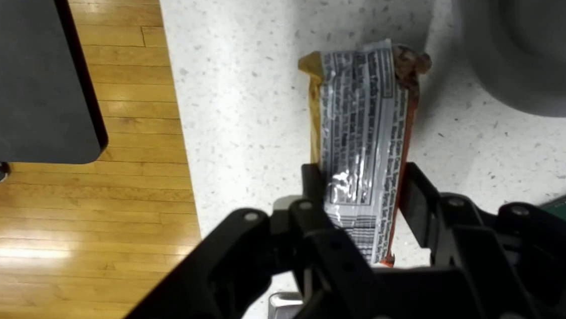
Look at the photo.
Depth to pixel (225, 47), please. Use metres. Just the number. 0.170
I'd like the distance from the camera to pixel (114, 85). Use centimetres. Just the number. 116.4
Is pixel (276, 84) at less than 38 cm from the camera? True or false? true
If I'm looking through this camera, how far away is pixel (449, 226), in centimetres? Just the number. 10.6
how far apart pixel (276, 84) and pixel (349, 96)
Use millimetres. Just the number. 51
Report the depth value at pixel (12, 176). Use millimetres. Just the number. 1406
